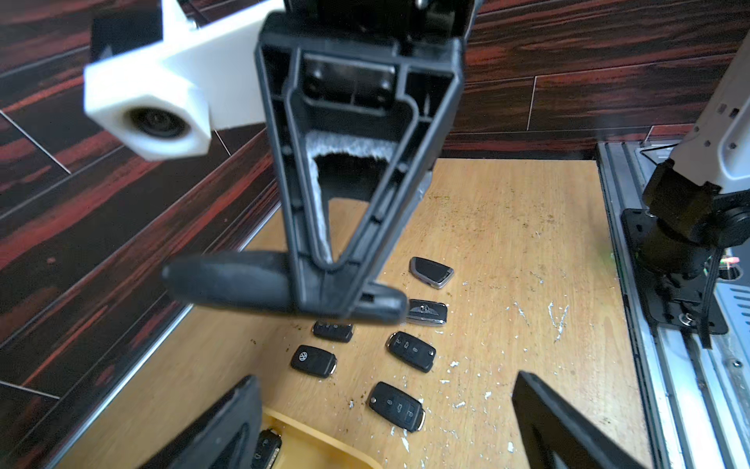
Would you say the black key @ (329, 333) is left or right of the gripper? Reply in plain English.
Left, as far as I can tell.
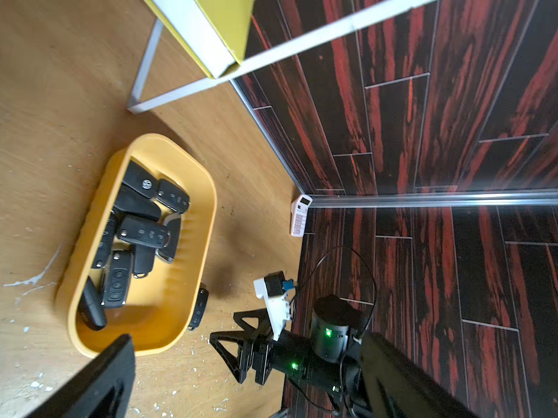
Would you say the black car key @ (170, 195) is left or right of the gripper? Reply in plain English.
Left, as far as I can tell.
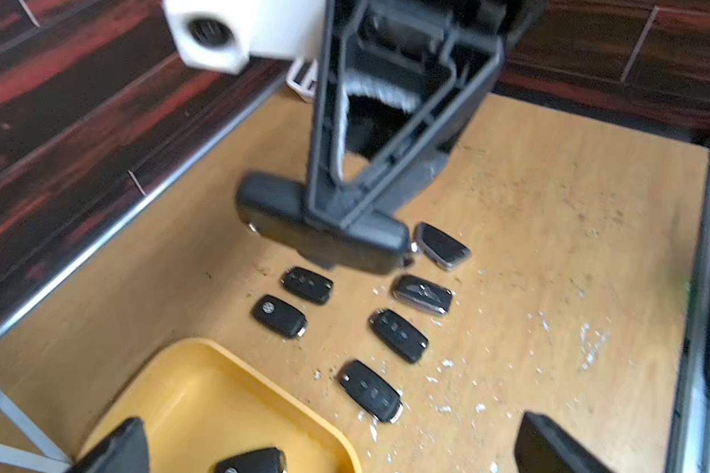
Would you say the car key @ (366, 387) is left or right of the gripper? Reply in plain English.
Right, as far as I can tell.
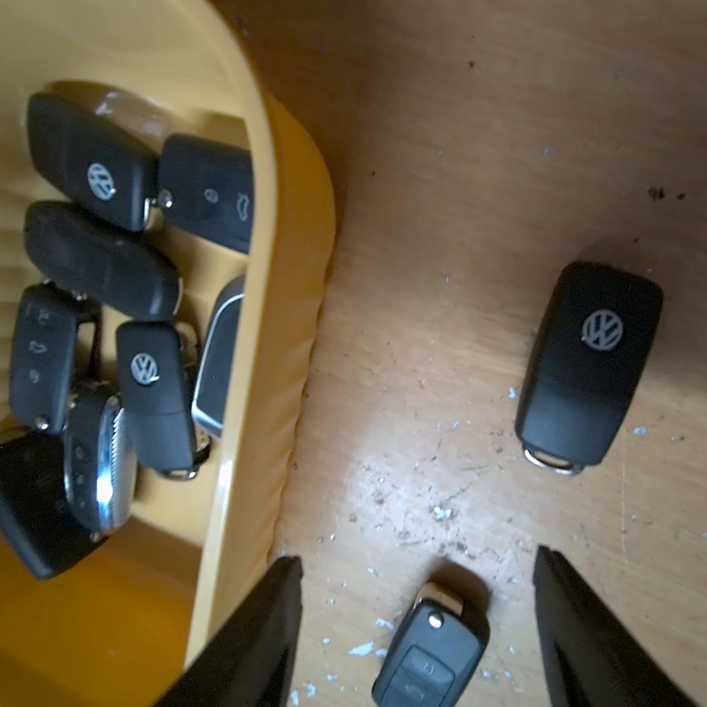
Would you say the black VW car key @ (53, 315) is left or right of the gripper? Reply in plain English.
Left, as far as I can tell.
